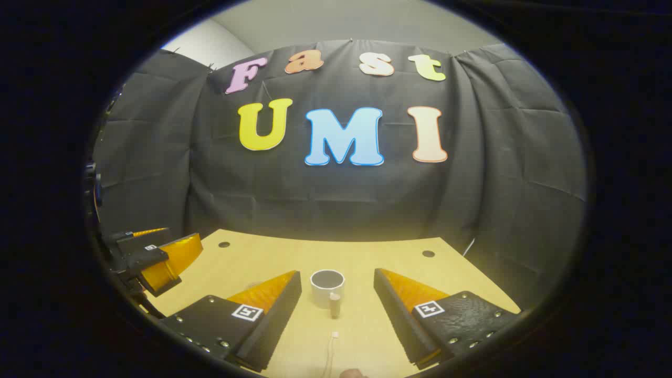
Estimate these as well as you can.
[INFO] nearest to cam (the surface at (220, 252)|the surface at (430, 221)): surface at (220, 252)
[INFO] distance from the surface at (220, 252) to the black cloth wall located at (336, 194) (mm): 575
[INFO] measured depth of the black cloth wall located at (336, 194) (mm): 743
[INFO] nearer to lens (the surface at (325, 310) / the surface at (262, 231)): surface at (325, 310)
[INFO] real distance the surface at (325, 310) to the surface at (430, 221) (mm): 632
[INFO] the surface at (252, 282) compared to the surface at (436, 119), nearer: surface at (252, 282)
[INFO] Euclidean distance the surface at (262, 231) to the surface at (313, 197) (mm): 361
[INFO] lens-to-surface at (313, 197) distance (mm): 757
